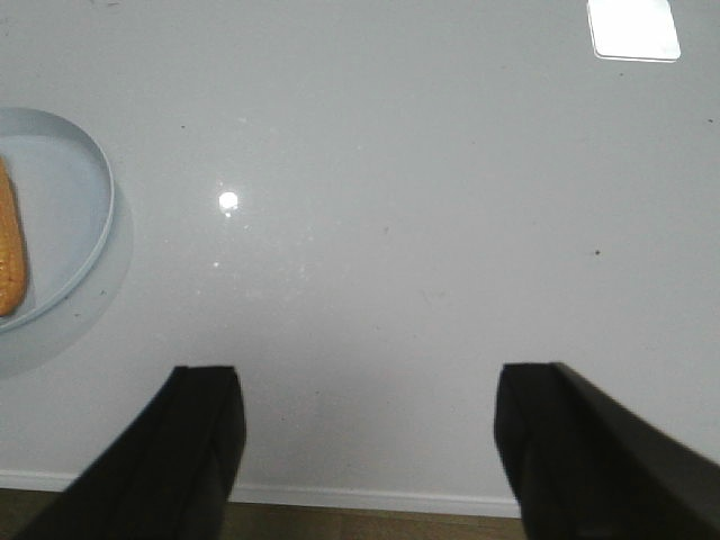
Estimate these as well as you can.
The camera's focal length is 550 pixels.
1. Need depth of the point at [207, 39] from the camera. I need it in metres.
0.480 m
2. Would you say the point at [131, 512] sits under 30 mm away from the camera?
No
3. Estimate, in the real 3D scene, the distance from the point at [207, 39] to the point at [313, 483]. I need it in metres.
0.369 m
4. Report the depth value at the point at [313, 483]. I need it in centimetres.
33.2 cm
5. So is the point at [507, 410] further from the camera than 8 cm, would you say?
Yes
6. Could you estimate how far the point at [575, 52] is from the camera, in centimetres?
48.0 cm
